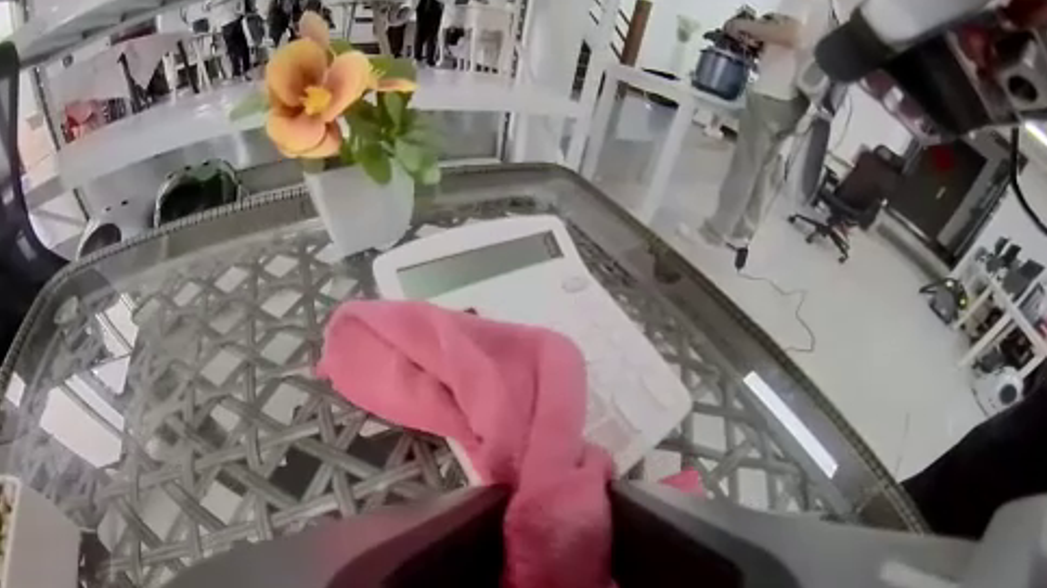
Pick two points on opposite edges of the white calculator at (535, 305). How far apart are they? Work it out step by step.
True size ≈ 16.1 cm
Edges: (437, 232), (684, 416)
Size in pixels = √((684 − 437)² + (416 − 232)²) = 308 px
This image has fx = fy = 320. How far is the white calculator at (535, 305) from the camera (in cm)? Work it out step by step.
Depth = focal length × true size / size in pixels = 320 × 16.1 / 308 = 16.7 cm
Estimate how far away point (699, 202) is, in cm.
225.6
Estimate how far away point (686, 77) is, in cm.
130.6
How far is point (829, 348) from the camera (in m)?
1.441
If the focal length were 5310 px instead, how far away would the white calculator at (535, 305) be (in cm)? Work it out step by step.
Depth = focal length × true size / size in pixels = 5310 × 16.1 / 308 = 277.6 cm
